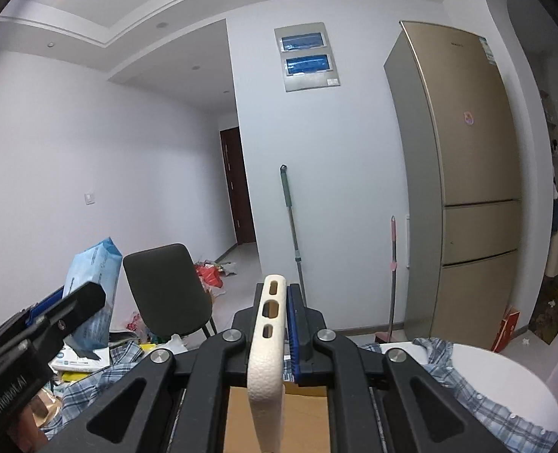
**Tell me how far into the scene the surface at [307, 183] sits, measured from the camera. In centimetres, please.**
Somewhere near 132.1 centimetres.

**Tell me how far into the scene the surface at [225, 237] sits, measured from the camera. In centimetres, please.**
Somewhere near 393.5 centimetres.

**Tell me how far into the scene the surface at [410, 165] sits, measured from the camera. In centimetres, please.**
Somewhere near 109.2 centimetres.

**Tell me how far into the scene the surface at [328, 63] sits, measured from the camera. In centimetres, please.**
Somewhere near 112.7 centimetres.

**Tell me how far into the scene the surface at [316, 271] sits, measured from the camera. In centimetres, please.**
Somewhere near 141.1 centimetres.

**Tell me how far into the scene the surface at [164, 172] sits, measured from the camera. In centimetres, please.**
Somewhere near 241.2 centimetres.

